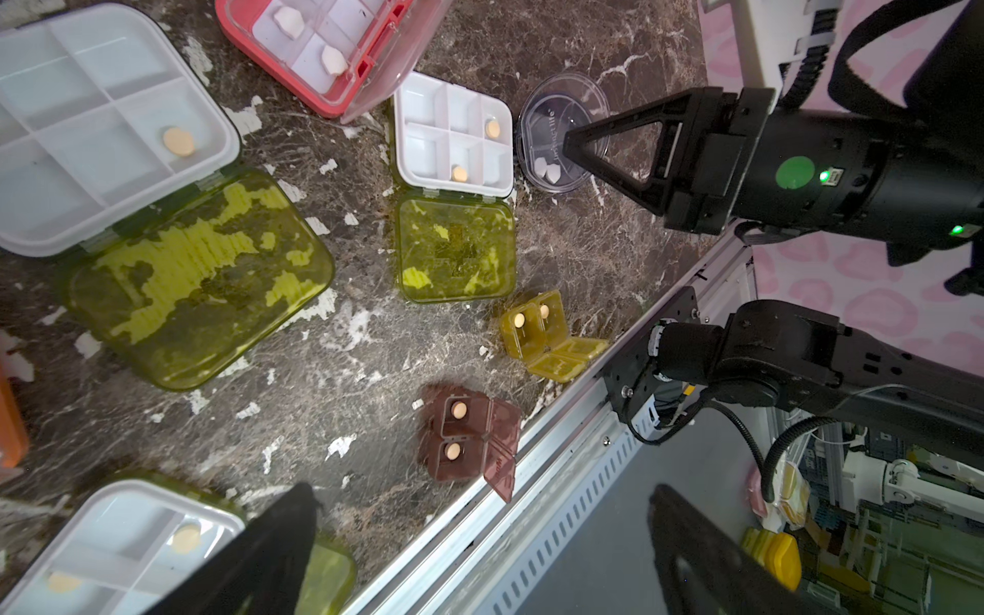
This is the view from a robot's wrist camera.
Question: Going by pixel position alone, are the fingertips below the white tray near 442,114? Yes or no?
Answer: Yes.

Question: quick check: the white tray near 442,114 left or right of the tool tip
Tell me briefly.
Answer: To bring the tool in line with the white tray near 442,114, nudge it left.

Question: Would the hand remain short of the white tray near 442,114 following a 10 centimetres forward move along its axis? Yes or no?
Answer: Yes.

